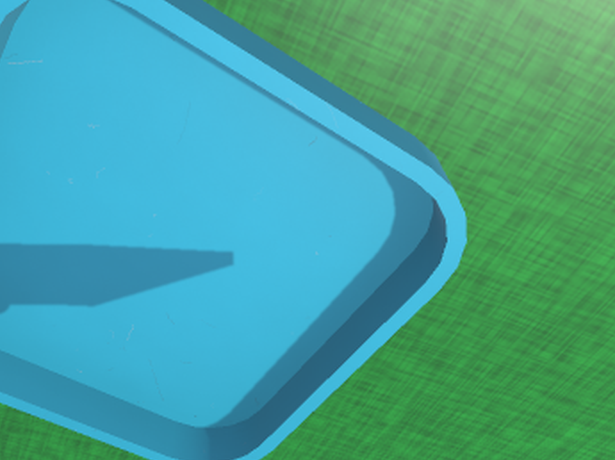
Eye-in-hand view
(1) What distance is the tray located at x=155, y=221 from the camera at? Tell me briefly.
Solution: 7 in from the camera.
(2) is the spot at x=36, y=268 behind the spot at x=286, y=377 depth-wise
Solution: Nope.
(3) i need the depth for the spot at x=11, y=182
Tell me briefly.
Solution: Estimated at 6 in.
(4) Determine whether the spot at x=45, y=277 or the spot at x=553, y=63 is closer to the camera. Tell me briefly.
Solution: It's the spot at x=553, y=63.
(5) I need to know if the spot at x=254, y=182 is closer than 5 in to the camera.
Solution: Nope.
(6) Need depth of the spot at x=262, y=400 from the camera. Tell me briefly.
Solution: Close to 9 in.
